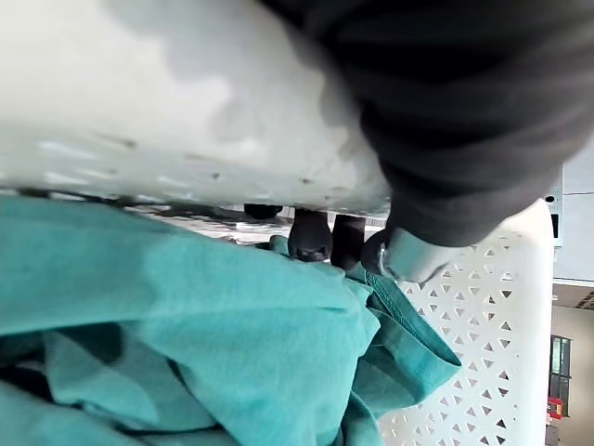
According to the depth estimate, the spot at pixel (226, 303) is 3 inches from the camera.
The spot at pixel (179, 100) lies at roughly 2 inches from the camera.
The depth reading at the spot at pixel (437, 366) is 6 inches.
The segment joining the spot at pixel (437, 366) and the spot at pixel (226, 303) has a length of 6 inches.
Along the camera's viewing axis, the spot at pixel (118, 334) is 3 inches out.
